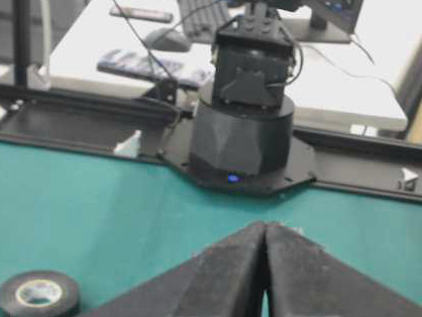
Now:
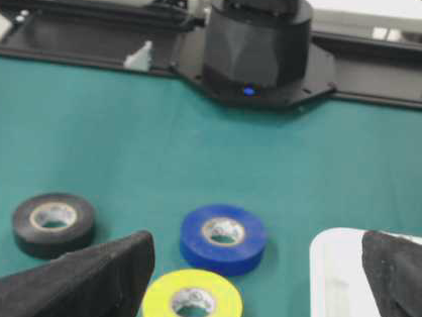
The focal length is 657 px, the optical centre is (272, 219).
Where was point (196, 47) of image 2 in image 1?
[183, 137]
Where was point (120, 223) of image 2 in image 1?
[103, 300]
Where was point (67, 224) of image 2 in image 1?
[51, 301]
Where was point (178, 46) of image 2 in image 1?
[166, 136]
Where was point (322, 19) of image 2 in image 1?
[302, 116]
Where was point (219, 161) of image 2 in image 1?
[203, 243]
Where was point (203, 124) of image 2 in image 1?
[188, 208]
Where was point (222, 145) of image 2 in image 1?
[206, 229]
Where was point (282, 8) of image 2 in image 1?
[270, 102]
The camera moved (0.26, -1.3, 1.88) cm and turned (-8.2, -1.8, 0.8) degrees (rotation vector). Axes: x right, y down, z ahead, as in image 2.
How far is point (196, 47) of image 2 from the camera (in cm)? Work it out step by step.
In image 1: (183, 137)
Lens distortion: small
Corrected for the turn = (183, 137) rotated by (8.2, 1.8, -0.8) degrees = (200, 41)
Parallax in y = 41 - 47 = -6 px, too small to triangulate
Depth by eye ≈ 79.3 cm
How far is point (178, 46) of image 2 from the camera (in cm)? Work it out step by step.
In image 1: (166, 136)
Lens distortion: small
Corrected for the turn = (166, 136) rotated by (8.2, 1.8, -0.8) degrees = (183, 40)
Parallax in y = 40 - 46 = -6 px, too small to triangulate
Depth by eye ≈ 80.0 cm
